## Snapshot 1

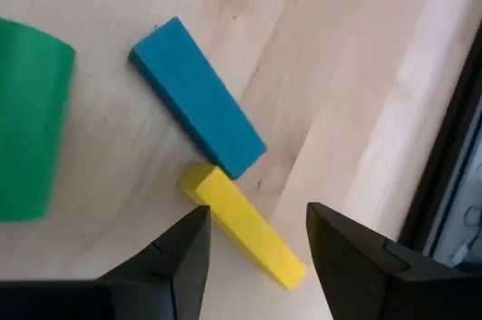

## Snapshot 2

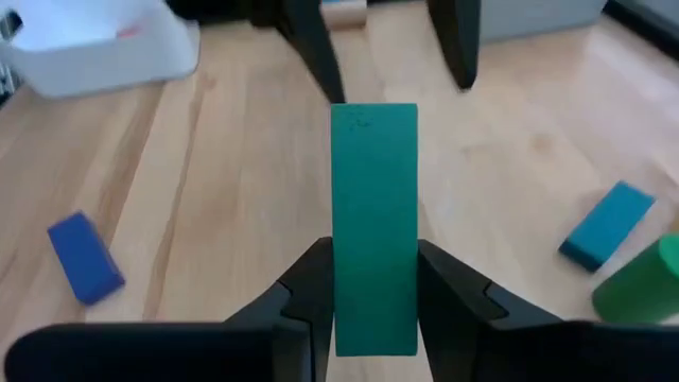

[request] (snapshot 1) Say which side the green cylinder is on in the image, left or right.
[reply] left
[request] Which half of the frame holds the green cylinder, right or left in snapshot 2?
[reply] right
